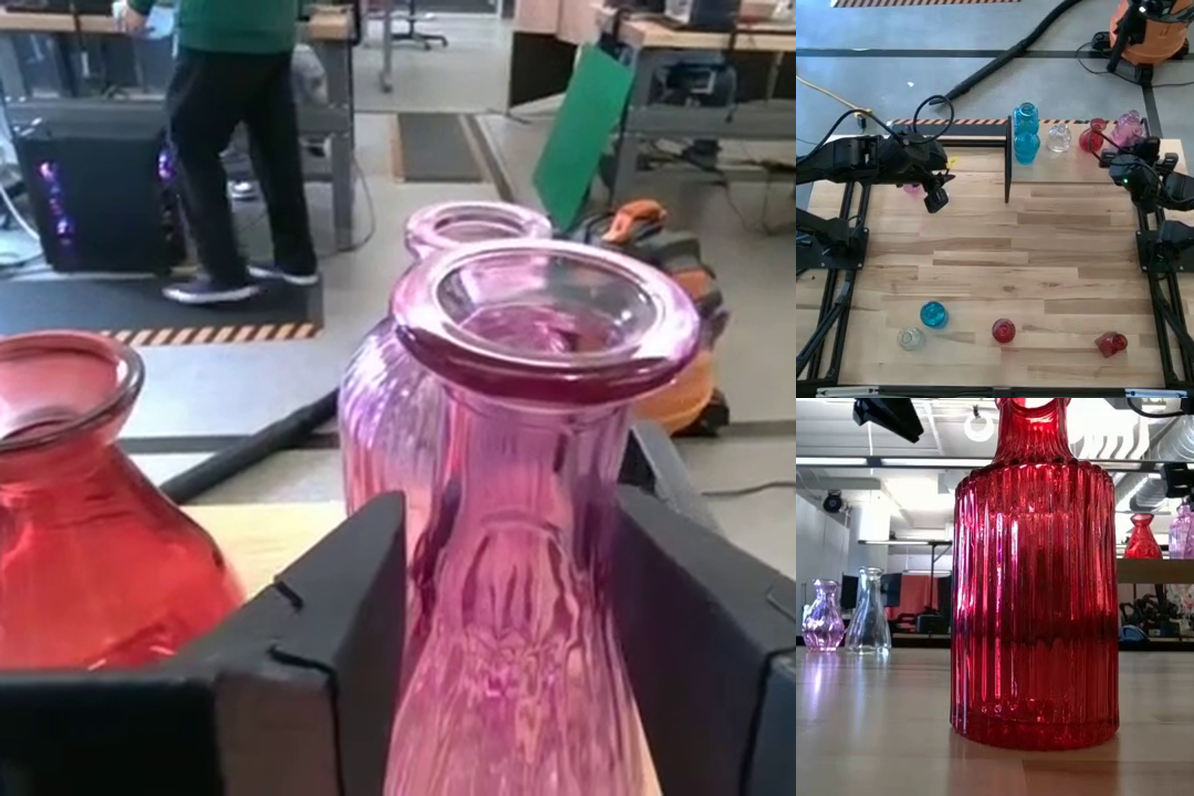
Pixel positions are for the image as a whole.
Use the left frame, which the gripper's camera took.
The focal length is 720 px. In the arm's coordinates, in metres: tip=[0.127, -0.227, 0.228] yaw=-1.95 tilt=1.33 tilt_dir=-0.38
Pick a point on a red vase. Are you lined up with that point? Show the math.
Red vase: at (52, 509)
Going straight down, the gripper lands at: (510, 519)
Offset right in the picture ≈ -0.089 m
Offset up in the picture ≈ 0.025 m
Picture right, in the arm's axes = (cos(yaw), sin(yaw)) = (cos(-1.95), sin(-1.95)) = (-0.370, -0.929)
Picture up, in the arm's axes = (-sin(yaw), cos(yaw)) = (0.929, -0.370)
Move = offset right × picture right + offset up × picture up = -0.089 × (-0.370, -0.929) + 0.025 × (0.929, -0.370) = (0.056, 0.073) m
Target = tip + move = (0.127, -0.227) + (0.056, 0.073) = (0.183, -0.154) m
Distance to move = √(0.056² + 0.073²) = 0.092 m
Lined up (within 0.02 m)? 0.092 ≥ 0.02, so no
